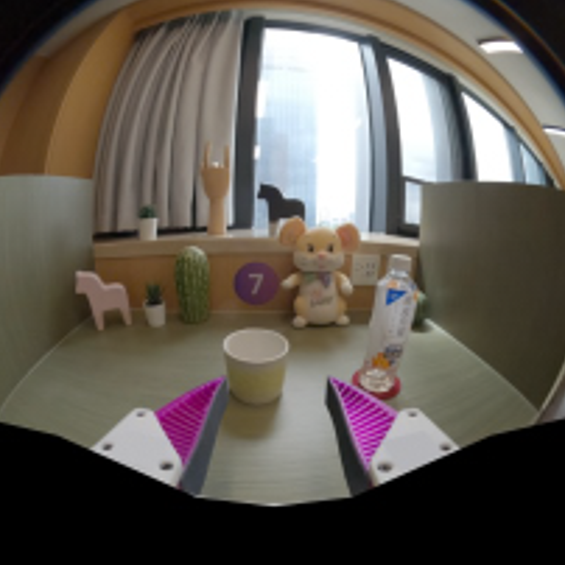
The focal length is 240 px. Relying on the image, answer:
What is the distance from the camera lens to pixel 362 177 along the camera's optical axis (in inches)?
48.52

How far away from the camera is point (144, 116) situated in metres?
0.693

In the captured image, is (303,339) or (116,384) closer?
(116,384)

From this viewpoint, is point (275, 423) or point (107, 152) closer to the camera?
point (275, 423)

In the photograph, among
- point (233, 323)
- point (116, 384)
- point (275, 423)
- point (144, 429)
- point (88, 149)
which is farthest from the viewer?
point (88, 149)

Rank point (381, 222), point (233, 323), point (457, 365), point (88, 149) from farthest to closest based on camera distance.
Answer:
point (381, 222) > point (88, 149) > point (233, 323) > point (457, 365)

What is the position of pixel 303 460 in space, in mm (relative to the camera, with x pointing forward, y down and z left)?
(232, 210, -27)

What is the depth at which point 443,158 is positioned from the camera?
1.191 m

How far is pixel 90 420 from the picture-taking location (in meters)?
0.224

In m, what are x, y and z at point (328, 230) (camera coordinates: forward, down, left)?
(0.562, -0.122, -0.109)

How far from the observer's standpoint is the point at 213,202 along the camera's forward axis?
66.8 centimetres

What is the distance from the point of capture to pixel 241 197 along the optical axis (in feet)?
3.450

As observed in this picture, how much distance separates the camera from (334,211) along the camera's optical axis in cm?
124.8

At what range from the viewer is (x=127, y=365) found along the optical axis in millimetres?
380

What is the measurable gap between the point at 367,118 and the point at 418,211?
622 mm

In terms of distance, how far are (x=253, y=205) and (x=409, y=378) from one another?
946 millimetres

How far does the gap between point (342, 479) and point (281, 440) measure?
98 mm

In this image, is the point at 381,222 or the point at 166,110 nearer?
the point at 166,110

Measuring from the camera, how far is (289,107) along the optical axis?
104.4 centimetres

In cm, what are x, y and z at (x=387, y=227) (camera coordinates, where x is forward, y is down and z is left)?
(117.4, -28.4, -54.8)

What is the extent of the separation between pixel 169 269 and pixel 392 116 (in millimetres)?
1349

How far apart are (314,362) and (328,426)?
6.48 inches

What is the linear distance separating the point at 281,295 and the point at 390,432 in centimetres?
58.7
